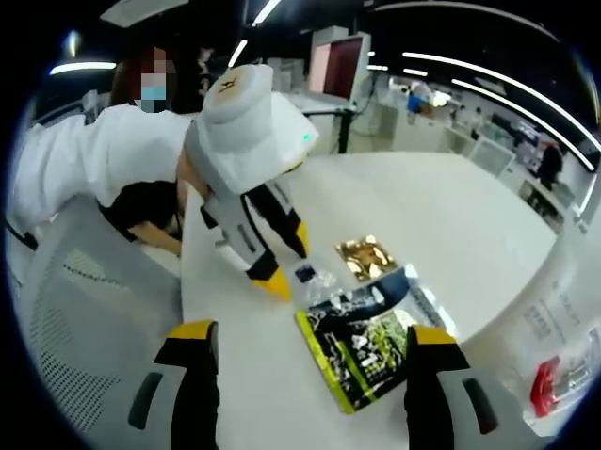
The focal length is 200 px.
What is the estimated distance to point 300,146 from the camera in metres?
0.116

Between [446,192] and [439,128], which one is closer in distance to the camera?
[446,192]

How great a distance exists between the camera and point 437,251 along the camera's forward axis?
25.8 centimetres

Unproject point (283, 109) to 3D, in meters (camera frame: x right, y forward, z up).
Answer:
(-0.012, 0.108, 0.071)

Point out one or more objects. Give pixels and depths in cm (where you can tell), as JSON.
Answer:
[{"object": "clear sachet", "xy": [317, 280]}, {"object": "white tube", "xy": [555, 310]}, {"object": "grey mesh chair", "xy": [74, 310]}, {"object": "green pack", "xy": [366, 347], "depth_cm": 16.0}]

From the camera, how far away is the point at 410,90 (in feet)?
9.411

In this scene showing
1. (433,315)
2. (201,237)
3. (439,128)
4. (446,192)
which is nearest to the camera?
(433,315)

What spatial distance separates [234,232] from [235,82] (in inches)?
4.16

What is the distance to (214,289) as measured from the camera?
0.214 metres

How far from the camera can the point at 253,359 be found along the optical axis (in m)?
0.155

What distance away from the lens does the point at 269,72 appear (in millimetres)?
82

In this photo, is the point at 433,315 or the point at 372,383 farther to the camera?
the point at 433,315

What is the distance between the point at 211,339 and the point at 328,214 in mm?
272

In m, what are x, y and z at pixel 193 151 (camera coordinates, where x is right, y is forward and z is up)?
(-0.070, 0.111, 0.049)

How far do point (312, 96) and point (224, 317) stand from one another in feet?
2.569

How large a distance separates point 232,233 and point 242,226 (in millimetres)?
11

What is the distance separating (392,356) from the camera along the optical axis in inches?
5.86

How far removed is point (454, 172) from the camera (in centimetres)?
52.8
